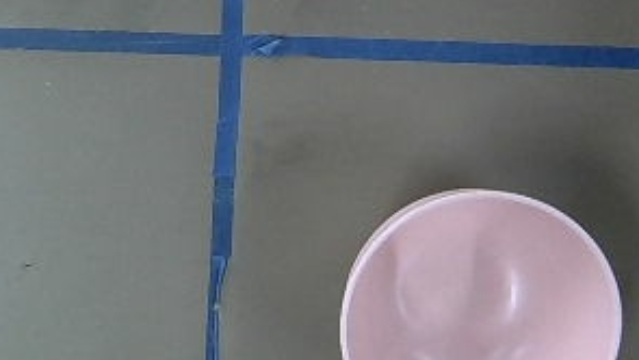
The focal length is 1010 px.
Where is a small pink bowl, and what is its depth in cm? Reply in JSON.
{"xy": [481, 322], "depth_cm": 47.8}
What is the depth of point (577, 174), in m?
0.47
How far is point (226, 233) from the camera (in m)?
0.48
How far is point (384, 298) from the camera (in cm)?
47.5
